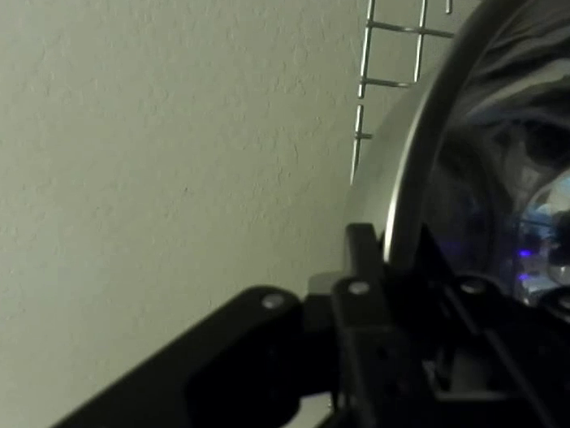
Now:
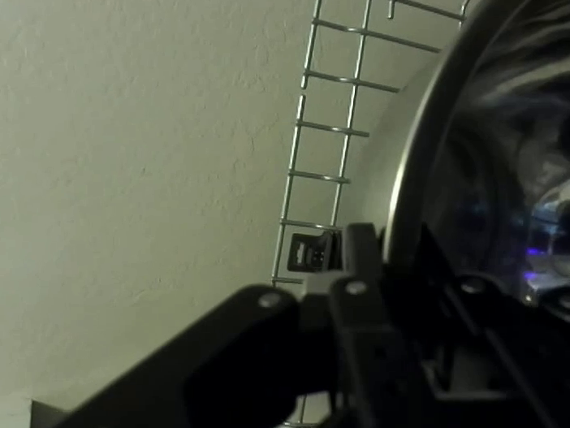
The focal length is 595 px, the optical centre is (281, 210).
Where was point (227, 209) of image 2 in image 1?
[275, 222]
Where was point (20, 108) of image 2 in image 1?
[52, 136]
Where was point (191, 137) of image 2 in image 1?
[232, 150]
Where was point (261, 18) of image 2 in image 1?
[297, 16]
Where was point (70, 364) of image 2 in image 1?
hidden
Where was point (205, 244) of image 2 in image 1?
[254, 262]
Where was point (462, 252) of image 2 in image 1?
moved
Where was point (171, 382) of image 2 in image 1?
on the gripper
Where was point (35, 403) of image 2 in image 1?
out of view
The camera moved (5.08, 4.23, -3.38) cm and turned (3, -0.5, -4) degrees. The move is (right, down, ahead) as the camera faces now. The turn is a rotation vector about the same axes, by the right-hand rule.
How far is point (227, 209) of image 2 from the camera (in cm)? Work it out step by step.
Match in image 1: (275, 222)
Lens distortion: small
Without the rotation = (275, 222) rotated by (-3, 0.5, 4) degrees = (278, 253)
Disparity in x = 278 − 227 = 51 px
Pixels from centre = 278 − 281 = -3 px
Depth = (focal length × move right − pixels from centre × move ahead) ÷ disparity = (595 × 5.08 − (-3) × (-3.38)) ÷ 51 = (3022.6 − 10.14) ÷ 51 = 3012.46 ÷ 51 = 59.1 cm
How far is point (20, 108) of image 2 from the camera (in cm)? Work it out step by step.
Match in image 1: (52, 136)
Lens distortion: small
Without the rotation = (52, 136) rotated by (-3, 0.5, 4) degrees = (64, 152)
Disparity in x = 64 − 20 = 44 px
Pixels from centre = 64 − 281 = -217 px
Depth = (focal length × move right − pixels from centre × move ahead) ÷ disparity = (595 × 5.08 − (-217) × (-3.38)) ÷ 44 = (3022.6 − 733.46) ÷ 44 = 2289.14 ÷ 44 = 52.0 cm
